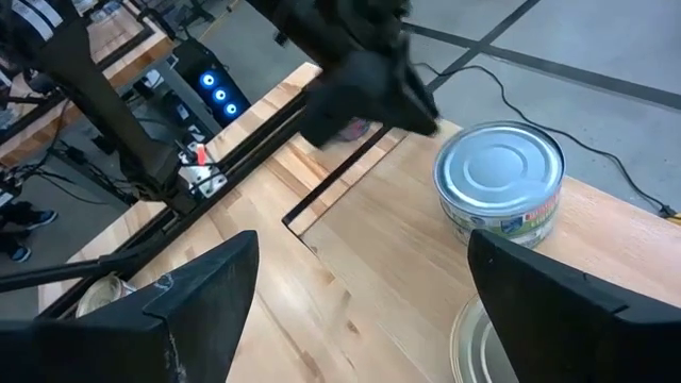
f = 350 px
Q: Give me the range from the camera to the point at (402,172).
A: 1.2 feet
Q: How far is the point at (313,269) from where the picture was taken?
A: 1.6 feet
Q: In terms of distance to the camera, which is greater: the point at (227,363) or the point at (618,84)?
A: the point at (618,84)
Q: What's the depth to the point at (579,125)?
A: 4.8 feet
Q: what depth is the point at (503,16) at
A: 6.7 feet
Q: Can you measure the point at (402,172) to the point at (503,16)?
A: 7.1 feet
